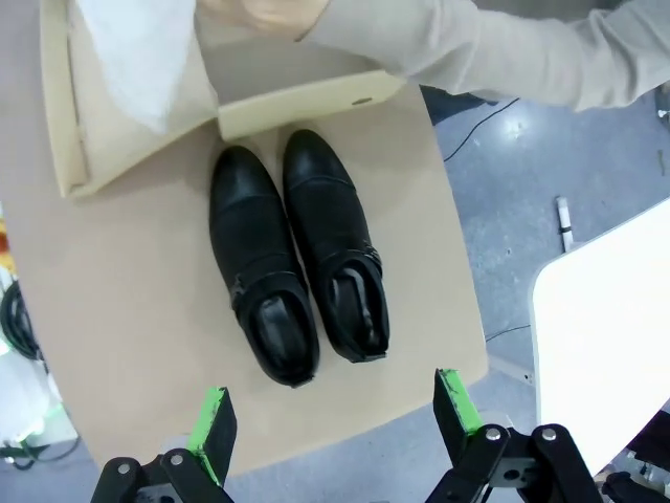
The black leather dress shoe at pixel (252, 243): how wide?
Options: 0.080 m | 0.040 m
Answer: 0.080 m
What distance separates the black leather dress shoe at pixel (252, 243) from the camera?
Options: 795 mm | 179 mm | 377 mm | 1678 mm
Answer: 377 mm
